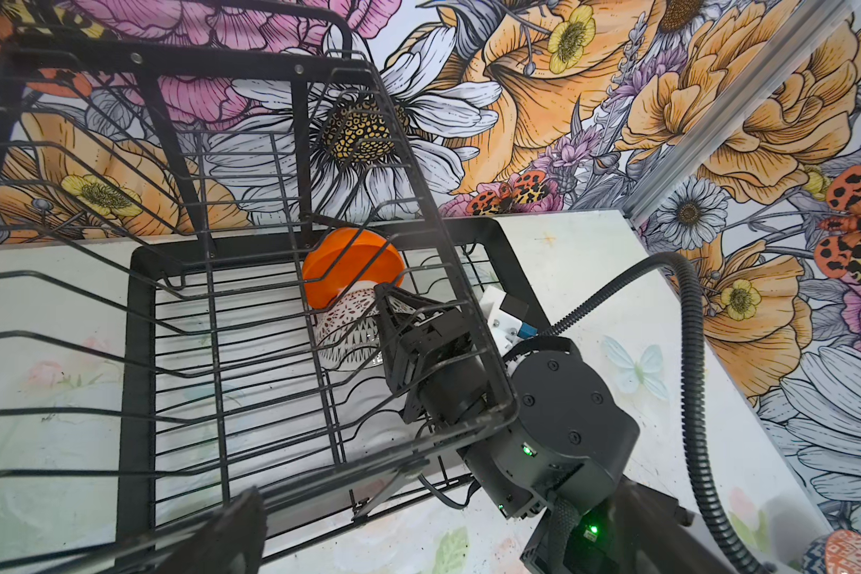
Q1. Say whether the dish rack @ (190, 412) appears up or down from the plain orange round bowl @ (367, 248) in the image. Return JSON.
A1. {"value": "down"}

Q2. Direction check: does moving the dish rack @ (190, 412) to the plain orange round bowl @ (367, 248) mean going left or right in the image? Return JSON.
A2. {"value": "right"}

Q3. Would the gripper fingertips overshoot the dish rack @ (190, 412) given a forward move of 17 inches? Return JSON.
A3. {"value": true}

